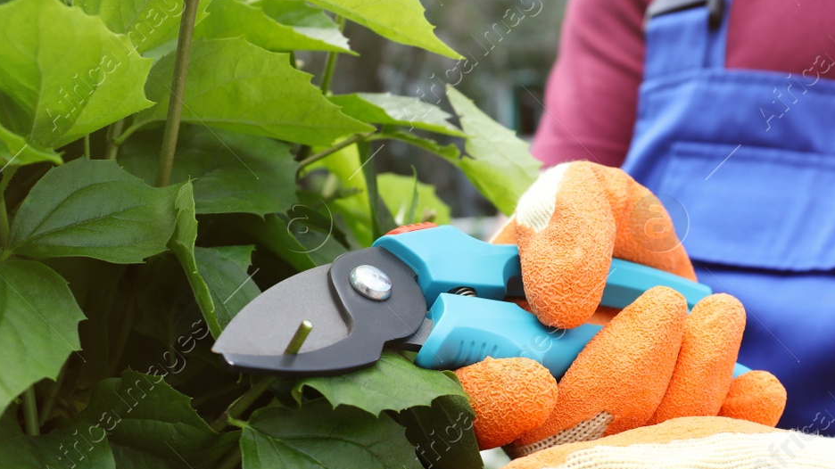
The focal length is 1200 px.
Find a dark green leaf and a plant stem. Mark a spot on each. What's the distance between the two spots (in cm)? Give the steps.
Dark green leaf: at (249, 93), depth: about 33.7 cm
Plant stem: at (180, 73), depth: about 32.2 cm
Gap in the image plane: about 1.6 cm
Depth gap = 33.7 - 32.2 = 1.5 cm
Distance = sqrt(gap in the image plane^2 + depth gap^2) = sqrt(1.6^2 + 1.5^2) = 2.2 cm
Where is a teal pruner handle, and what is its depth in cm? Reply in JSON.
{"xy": [504, 270], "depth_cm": 39.6}
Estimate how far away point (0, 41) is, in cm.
27.3
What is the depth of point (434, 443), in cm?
35.5
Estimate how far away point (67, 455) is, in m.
0.298
